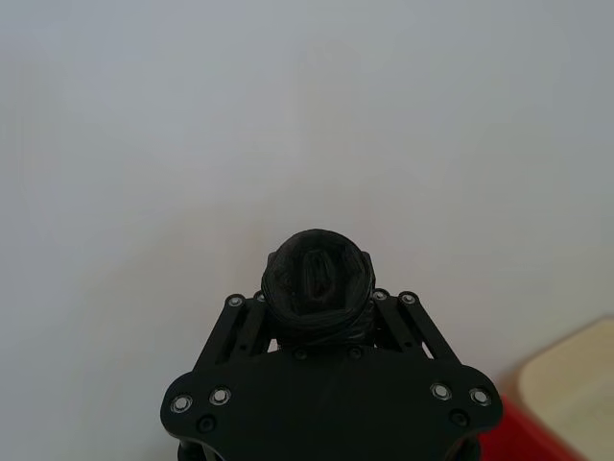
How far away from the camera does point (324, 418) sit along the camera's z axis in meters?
0.10

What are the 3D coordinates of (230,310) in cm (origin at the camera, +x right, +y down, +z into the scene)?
(-3.1, 3.2, 15.5)

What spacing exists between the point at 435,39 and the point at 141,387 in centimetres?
30.8

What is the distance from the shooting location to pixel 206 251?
0.24 meters

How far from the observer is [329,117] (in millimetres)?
251

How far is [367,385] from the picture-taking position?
0.11 metres

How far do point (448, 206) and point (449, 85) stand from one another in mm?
93

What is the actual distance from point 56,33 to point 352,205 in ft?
0.67

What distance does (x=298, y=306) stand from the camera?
0.14 metres

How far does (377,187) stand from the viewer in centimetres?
27.8

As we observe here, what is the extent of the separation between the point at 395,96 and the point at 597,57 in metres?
0.20

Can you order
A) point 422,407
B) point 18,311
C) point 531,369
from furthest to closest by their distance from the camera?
point 531,369 → point 18,311 → point 422,407

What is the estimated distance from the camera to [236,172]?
23.8 centimetres

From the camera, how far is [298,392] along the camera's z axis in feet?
0.37

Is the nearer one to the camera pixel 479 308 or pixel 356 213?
pixel 356 213

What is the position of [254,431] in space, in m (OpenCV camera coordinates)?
(-0.014, 0.054, 0.101)

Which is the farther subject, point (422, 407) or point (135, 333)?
point (135, 333)

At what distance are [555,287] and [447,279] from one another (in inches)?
6.15

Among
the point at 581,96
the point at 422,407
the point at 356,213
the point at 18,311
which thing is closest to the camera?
the point at 422,407

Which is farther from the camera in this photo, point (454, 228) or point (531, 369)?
point (531, 369)

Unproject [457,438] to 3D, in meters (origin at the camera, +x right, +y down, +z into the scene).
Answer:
(0.038, 0.053, 0.095)

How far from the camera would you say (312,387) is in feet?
0.37

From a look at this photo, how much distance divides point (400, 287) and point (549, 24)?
0.23 meters
